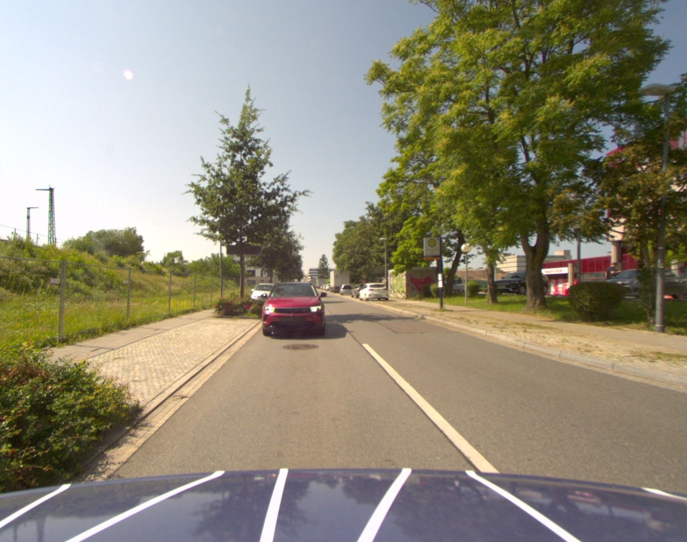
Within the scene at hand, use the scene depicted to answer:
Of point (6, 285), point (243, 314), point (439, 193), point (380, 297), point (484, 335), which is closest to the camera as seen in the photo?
point (484, 335)

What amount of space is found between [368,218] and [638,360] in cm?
4173

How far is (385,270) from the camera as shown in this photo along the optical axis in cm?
4776

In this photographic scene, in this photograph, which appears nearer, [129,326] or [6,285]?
[129,326]

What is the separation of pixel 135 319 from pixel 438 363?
990 cm

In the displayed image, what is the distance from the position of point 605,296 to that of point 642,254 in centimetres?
235

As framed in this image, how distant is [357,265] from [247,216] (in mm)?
37352

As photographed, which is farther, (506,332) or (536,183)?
(536,183)

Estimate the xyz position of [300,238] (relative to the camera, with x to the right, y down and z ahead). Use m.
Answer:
(-4.11, -2.91, 32.10)

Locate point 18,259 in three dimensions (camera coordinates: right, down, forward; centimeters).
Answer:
(-2018, -81, 1952)

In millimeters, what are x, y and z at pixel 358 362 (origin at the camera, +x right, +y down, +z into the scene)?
(244, 1895, 7591)

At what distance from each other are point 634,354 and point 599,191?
4.81m

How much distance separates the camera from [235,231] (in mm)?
15022

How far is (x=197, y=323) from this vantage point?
44.7ft

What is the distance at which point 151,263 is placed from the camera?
220 ft

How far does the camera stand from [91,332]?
28.7ft

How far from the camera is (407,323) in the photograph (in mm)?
14768

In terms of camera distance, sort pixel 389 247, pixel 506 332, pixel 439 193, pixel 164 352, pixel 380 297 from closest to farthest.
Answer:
pixel 164 352
pixel 506 332
pixel 439 193
pixel 380 297
pixel 389 247

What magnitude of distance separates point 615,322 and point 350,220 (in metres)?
48.1

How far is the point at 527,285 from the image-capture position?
1622 centimetres

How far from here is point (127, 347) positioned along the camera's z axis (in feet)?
27.3

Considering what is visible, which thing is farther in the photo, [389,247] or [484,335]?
[389,247]

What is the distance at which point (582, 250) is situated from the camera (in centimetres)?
1384
